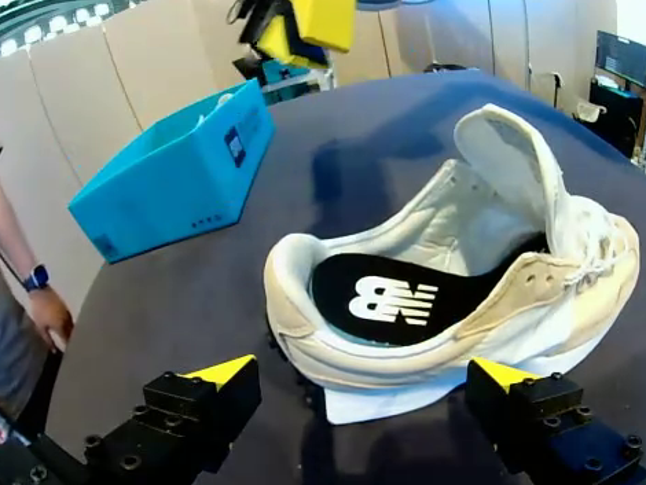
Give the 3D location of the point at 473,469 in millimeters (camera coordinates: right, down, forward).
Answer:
(86, 139, 119)

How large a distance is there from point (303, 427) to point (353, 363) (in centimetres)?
9.8

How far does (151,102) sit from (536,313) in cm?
267.9

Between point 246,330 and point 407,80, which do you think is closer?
point 246,330

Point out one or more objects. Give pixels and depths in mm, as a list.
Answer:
- sneaker (532, 278): 94 mm
- black insole (381, 304): 146 mm

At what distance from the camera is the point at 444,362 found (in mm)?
111

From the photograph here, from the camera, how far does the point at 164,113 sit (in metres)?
2.041

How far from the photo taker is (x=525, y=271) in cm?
9.3

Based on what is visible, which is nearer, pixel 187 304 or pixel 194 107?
pixel 187 304

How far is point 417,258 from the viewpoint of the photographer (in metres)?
0.170

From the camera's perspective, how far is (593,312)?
114 millimetres

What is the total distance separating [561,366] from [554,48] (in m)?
2.458

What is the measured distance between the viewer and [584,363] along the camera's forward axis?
0.434 ft

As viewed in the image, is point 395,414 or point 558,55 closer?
point 395,414

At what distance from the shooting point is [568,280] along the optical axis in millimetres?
95

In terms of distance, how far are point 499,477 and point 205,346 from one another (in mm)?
262

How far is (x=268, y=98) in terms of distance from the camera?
1825 mm

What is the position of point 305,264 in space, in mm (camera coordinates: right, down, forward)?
(-9, 11, 143)
